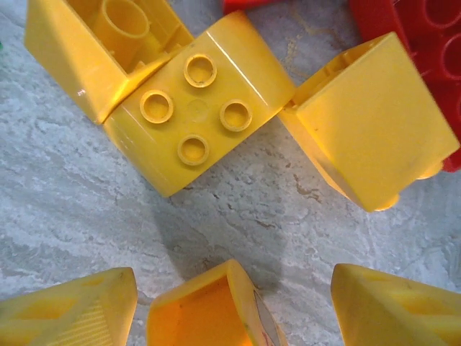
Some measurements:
how far do my fingers have to go to hit the red lego at [426, 25], each way
Answer in inches. Roughly is fine.
Right 2 inches; up 3 inches; forward 1 inch
